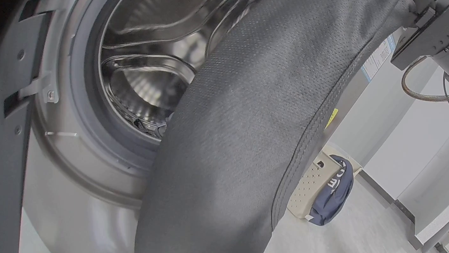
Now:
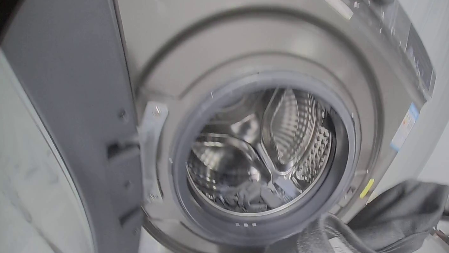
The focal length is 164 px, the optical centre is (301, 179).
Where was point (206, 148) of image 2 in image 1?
[142, 76]
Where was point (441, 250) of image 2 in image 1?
[398, 219]
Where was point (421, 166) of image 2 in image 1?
[385, 136]
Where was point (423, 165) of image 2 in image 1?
[387, 135]
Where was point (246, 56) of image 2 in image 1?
out of view
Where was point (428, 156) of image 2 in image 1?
[393, 127]
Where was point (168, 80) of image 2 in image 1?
moved
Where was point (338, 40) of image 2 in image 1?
out of view
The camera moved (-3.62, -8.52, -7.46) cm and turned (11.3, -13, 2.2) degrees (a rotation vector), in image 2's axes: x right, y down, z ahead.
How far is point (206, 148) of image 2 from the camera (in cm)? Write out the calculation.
Same point in image 1: (142, 76)
Lens distortion: too large to triangulate
Estimated depth ≈ 46.3 cm
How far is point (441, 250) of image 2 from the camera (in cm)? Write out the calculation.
Same point in image 1: (398, 219)
Lens distortion: too large to triangulate
Estimated depth ≈ 153.5 cm
